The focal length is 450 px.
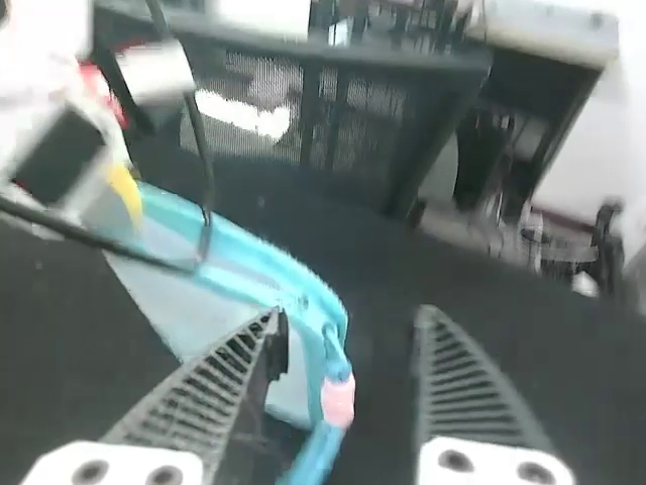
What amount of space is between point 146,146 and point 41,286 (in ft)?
0.774

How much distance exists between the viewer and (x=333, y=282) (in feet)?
1.395

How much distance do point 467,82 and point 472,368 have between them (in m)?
0.409

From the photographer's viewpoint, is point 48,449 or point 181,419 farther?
point 48,449

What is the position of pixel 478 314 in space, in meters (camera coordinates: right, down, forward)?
(0.134, 0.065, 0.415)

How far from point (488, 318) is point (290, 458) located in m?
0.211

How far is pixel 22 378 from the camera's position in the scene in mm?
338

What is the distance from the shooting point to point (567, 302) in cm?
43.4

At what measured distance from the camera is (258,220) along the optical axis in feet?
1.548

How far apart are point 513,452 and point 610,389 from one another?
0.371 metres

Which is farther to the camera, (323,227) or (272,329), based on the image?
(323,227)

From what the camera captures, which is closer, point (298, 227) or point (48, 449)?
point (48, 449)

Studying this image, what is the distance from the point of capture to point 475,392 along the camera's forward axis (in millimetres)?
89

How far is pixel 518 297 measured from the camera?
433 millimetres

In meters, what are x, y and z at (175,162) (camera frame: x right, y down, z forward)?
(-0.187, -0.096, 0.543)

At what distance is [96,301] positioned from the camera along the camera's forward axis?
1.271 feet

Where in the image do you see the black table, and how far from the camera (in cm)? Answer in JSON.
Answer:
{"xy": [61, 345], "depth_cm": 35.8}

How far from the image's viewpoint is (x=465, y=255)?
46.5 centimetres
